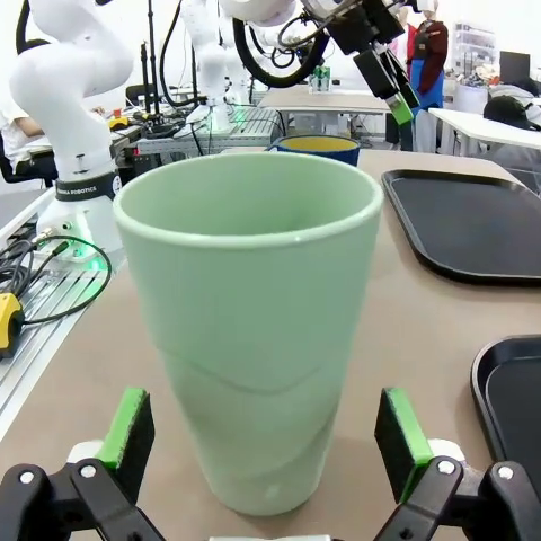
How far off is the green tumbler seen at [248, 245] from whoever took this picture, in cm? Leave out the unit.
9.4
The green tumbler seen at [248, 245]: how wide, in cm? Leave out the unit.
7.0
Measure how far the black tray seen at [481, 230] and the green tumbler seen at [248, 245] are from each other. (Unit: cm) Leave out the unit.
46.4
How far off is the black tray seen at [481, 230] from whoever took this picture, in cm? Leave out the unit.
46.8
